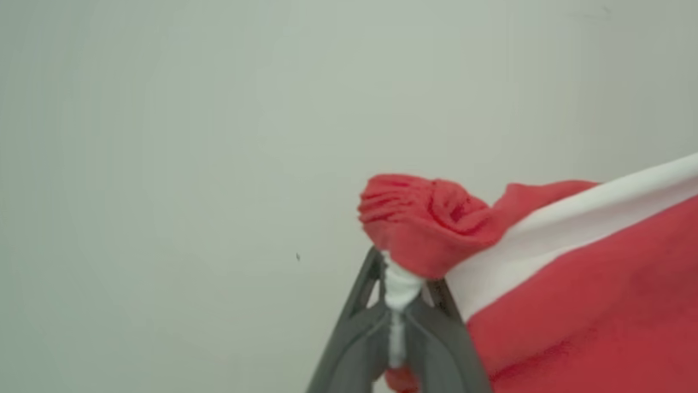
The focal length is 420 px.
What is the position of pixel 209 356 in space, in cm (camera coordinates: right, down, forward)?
(-13.4, 15.4, 40.7)

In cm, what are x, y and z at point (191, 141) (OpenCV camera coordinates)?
(-14.4, -5.0, 39.9)

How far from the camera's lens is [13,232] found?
373mm

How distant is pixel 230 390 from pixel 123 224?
0.189 meters

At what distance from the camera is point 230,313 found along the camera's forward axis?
16.42 inches

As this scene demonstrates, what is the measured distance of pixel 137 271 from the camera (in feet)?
1.271

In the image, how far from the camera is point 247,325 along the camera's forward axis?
0.424m

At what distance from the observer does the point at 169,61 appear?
1.297 ft

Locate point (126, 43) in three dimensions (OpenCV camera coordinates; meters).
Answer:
(-0.196, -0.135, 0.389)

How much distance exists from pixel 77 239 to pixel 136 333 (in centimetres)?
9.7

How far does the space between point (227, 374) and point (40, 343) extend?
0.517ft

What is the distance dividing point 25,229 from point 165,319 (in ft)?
0.457

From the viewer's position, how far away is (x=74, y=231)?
1.255ft

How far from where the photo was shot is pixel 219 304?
0.412 meters

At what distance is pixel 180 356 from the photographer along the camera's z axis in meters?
0.398

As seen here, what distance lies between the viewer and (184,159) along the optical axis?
1.311 ft

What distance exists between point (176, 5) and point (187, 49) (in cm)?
4.0
